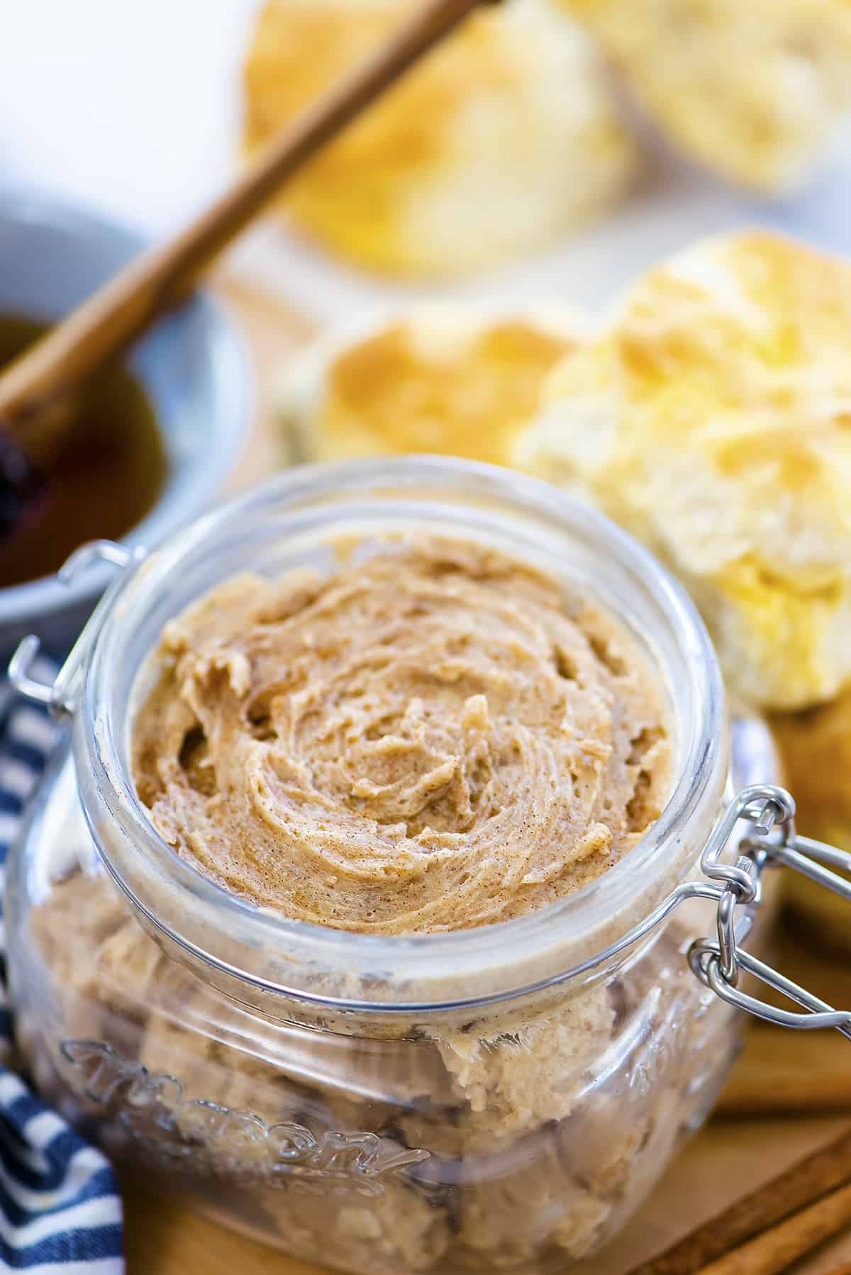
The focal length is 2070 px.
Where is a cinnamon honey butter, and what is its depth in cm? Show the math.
Location: (401, 738)
Endpoints: (133, 738), (669, 738)
Span in the image = 669 - 133 = 536 px
Physical span: about 7.7 cm
Depth = focal length * physical span / span in the image = 2070 * 7.7 / 536 = 29.7 cm
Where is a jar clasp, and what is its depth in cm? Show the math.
Location: (86, 637)
Endpoints: (35, 703), (114, 541)
Span in the image = sqrt((114 - 35)^2 + (703 - 541)^2) = 180 px
Physical span: about 2.7 cm
Depth = focal length * physical span / span in the image = 2070 * 2.7 / 180 = 31.1 cm
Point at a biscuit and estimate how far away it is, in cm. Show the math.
Location: (421, 385)
Endpoints: (279, 416), (571, 347)
Span in the image = sqrt((571 - 279)^2 + (416 - 347)^2) = 300 px
Physical span: about 5.8 cm
Depth = focal length * physical span / span in the image = 2070 * 5.8 / 300 = 40.0 cm
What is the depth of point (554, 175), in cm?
51.0
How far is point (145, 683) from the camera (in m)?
0.31
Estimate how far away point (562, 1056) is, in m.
0.28
